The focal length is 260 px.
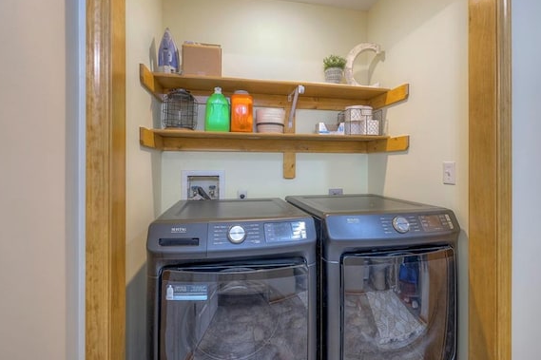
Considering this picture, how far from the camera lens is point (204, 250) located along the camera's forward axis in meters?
0.95

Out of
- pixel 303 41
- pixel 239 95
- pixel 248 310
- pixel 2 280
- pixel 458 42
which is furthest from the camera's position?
pixel 303 41

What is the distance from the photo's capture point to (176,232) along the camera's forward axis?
0.96 metres

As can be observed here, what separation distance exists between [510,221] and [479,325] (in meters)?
0.46

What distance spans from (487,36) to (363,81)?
3.31 ft

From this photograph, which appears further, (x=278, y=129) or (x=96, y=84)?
(x=278, y=129)

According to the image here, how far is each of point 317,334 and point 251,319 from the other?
0.97 ft

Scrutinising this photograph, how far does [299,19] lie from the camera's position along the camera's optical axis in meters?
1.92

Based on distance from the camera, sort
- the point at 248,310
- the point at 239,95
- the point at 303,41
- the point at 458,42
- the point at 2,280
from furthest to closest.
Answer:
the point at 303,41, the point at 239,95, the point at 458,42, the point at 248,310, the point at 2,280

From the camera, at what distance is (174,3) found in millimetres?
1774

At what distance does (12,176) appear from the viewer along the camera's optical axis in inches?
29.3

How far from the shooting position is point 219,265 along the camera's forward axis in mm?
970

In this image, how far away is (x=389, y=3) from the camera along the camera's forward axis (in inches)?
69.1

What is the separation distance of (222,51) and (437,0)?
1.31 meters

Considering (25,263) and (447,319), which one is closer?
(25,263)

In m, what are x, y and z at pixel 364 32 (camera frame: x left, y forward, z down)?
(-0.75, 2.03, -1.17)

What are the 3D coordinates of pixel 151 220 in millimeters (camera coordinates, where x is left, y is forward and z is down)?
(667, 1502, 230)

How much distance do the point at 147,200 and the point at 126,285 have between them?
469 mm

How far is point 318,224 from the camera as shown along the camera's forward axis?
3.82 ft

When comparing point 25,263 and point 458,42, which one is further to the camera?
point 458,42

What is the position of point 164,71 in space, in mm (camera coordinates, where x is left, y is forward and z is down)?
(602, 1492, -614)

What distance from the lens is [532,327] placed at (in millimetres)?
1085

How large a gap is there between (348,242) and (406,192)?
777mm
